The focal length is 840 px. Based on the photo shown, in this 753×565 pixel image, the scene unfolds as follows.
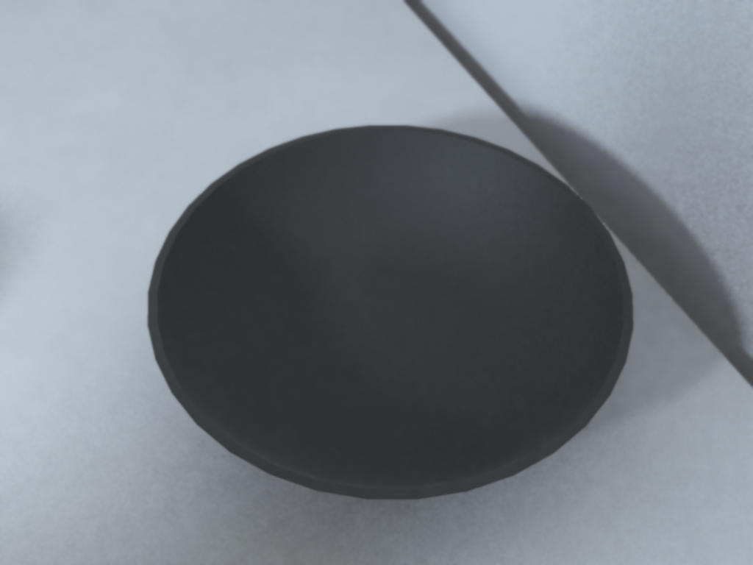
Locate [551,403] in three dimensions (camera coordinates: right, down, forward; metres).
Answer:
(0.053, 0.037, 0.256)

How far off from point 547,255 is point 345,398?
3.42 inches

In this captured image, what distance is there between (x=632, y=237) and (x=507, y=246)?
6.8 centimetres

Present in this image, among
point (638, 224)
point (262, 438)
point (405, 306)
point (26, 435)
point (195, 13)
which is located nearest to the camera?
point (262, 438)

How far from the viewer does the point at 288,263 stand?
306 millimetres

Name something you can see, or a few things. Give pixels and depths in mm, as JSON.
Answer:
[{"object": "bowl", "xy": [390, 312], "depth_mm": 297}]

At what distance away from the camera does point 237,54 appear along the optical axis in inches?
15.92

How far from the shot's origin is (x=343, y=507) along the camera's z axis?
25.3 cm

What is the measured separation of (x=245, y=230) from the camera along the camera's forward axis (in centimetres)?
30.0

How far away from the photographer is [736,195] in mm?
278

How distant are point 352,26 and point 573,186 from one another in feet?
0.459

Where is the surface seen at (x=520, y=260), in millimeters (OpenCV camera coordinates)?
(51, -8, 300)

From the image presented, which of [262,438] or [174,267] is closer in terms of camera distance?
[262,438]

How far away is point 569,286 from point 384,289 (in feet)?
0.214

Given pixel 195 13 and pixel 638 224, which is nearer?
pixel 638 224

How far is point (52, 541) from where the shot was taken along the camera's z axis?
0.807 ft

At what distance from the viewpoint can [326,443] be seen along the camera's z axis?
0.847 ft

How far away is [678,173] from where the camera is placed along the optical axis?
302 millimetres
